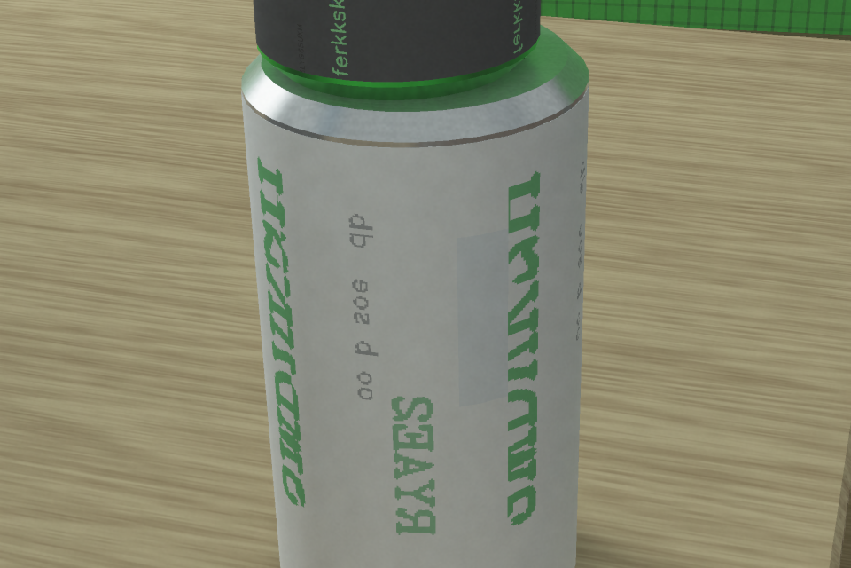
<question>camera to the can at pixel (423, 316) distance pls</question>
<answer>Maybe 29.0 cm.</answer>
<question>In this image, which is closer: the surface at (355, 139) or the surface at (240, 172)?</question>
<answer>I'd say the surface at (355, 139).</answer>
<question>Depth reading at the surface at (423, 555)?</question>
<answer>Looks like 31.6 cm.</answer>
<question>Not the pixel distance, the real one: how far is the can at pixel (423, 316) from the surface at (506, 320)?</question>
<answer>About 1.6 cm.</answer>
<question>How far away from the viewer does the surface at (272, 528) sit?</question>
<answer>I'd estimate 37.3 cm.</answer>
<question>What's the camera's distance to the surface at (423, 90)?</question>
<answer>Roughly 27.7 cm from the viewpoint.</answer>
<question>Are the camera and the surface at (506, 320) separated by more than 20 cm? Answer yes or no.</question>
<answer>Yes</answer>
